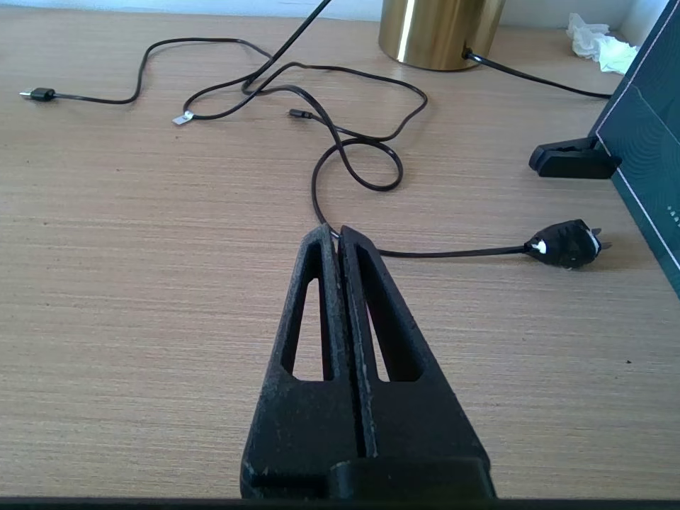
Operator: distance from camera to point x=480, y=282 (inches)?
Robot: 12.0
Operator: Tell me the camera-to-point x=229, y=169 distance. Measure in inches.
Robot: 13.9
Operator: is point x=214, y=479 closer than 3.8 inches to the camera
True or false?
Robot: False
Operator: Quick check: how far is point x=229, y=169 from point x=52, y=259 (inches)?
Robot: 5.6
